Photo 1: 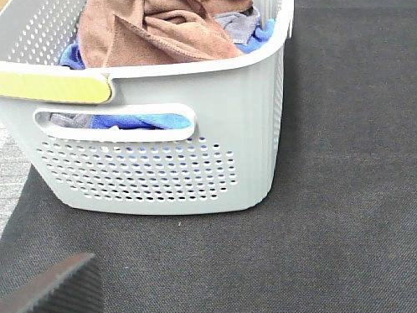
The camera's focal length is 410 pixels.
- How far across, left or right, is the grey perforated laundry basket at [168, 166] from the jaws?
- Left: 0.08 meters
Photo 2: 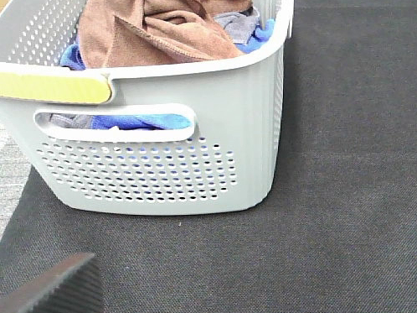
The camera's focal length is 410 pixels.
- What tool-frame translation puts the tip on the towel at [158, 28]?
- Left: 0.12 meters; up: 0.06 meters; forward: 0.41 meters
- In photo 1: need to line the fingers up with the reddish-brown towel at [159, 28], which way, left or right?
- Left
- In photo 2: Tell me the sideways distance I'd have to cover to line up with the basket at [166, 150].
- Left: 0.08 meters
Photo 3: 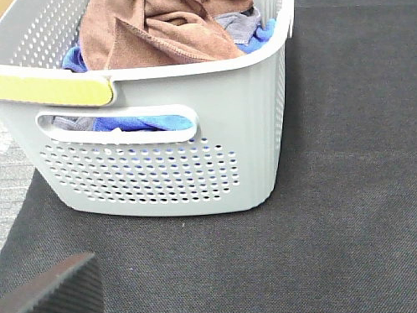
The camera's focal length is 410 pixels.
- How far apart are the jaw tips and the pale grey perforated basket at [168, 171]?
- About 0.25 meters
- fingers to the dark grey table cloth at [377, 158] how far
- About 0.37 meters
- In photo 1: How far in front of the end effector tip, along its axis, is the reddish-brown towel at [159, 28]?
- About 0.41 meters
